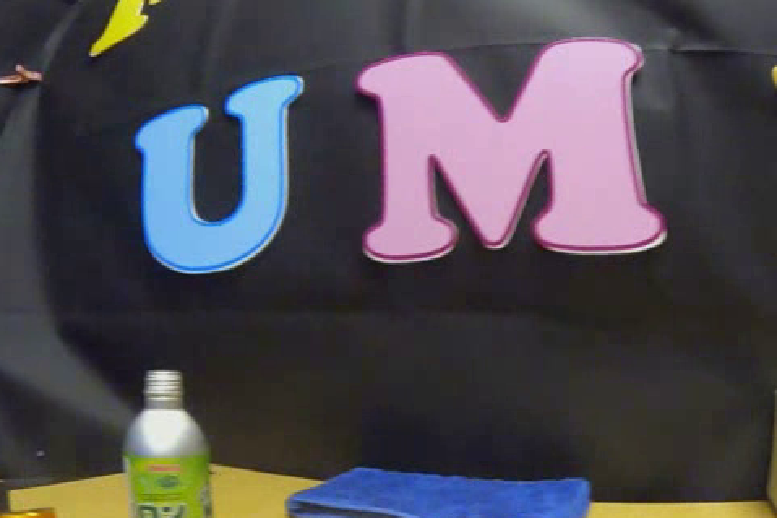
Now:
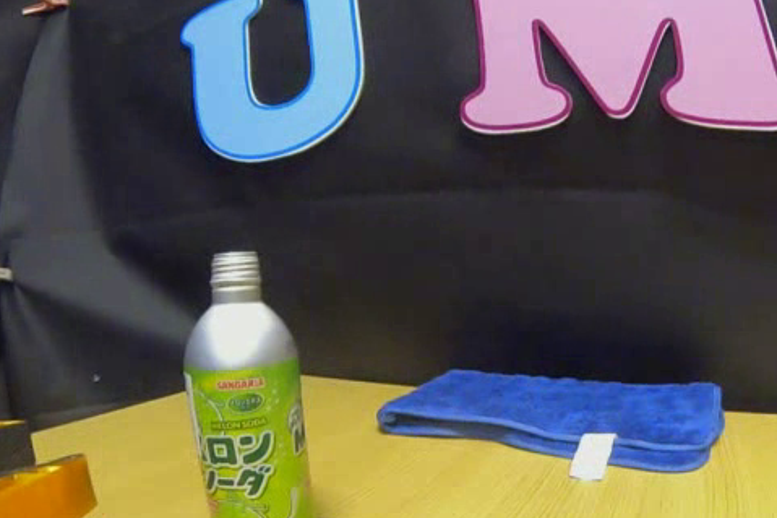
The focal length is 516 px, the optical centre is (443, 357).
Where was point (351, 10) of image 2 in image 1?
[280, 135]
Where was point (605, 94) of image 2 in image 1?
[485, 227]
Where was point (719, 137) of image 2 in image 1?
[584, 260]
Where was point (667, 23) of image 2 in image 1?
[543, 155]
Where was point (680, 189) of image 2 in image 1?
[548, 308]
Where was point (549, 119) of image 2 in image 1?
[436, 250]
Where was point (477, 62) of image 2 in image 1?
[380, 196]
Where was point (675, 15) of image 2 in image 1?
[551, 147]
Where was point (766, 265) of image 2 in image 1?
[627, 371]
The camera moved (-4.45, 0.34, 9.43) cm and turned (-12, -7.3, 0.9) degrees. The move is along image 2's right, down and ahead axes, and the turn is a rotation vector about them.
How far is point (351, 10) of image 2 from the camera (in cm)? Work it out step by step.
In image 1: (280, 135)
Lens distortion: too large to triangulate
Depth by eye ≈ 49.7 cm
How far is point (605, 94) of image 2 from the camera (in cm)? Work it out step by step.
In image 1: (485, 227)
Lens distortion: too large to triangulate
Depth by eye ≈ 45.3 cm
